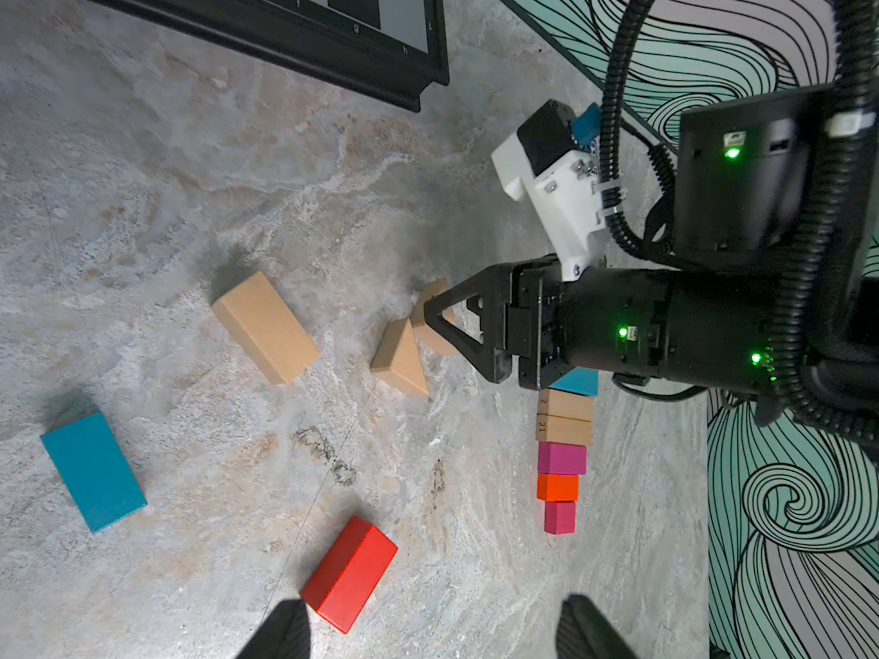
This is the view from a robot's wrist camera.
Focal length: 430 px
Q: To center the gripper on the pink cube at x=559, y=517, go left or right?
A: right
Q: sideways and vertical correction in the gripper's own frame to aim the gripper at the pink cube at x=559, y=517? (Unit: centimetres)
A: right by 12.6 cm, down by 22.4 cm
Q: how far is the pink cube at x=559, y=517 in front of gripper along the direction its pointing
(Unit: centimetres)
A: 25.5 cm
